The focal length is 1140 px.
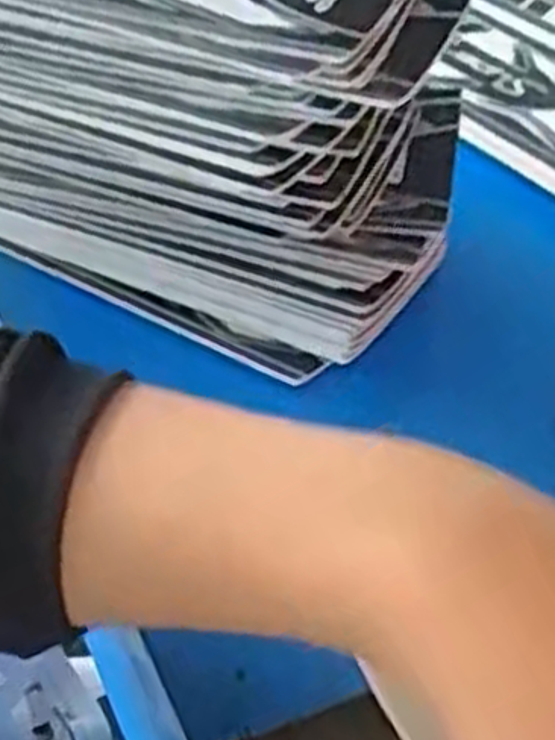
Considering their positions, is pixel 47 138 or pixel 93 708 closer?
pixel 47 138

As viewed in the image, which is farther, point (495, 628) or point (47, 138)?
point (47, 138)

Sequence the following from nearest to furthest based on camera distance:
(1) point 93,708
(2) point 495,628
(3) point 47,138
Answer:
(2) point 495,628, (3) point 47,138, (1) point 93,708

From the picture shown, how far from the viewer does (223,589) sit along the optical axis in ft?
0.84

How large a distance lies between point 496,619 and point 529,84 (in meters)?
0.44

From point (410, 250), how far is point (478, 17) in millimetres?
290

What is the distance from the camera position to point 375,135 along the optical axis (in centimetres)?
42.4

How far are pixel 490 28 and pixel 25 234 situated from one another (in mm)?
327

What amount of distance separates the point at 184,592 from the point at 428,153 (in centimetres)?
26.3

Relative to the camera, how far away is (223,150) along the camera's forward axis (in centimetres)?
39.7

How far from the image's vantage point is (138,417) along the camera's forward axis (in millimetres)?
257

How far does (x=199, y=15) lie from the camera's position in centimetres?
39.5

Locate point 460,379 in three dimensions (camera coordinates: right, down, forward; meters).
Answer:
(0.066, 0.004, 0.419)

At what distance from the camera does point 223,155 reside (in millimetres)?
397

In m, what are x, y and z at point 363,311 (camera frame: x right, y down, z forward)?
(0.031, -0.021, 0.421)

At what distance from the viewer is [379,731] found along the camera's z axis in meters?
0.28

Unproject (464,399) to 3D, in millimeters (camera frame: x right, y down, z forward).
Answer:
(67, 11, 414)

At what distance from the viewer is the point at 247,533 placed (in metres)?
0.23

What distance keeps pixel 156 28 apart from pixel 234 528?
21.9 cm

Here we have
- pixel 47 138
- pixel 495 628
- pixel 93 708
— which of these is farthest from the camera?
pixel 93 708

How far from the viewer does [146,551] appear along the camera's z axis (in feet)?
0.83
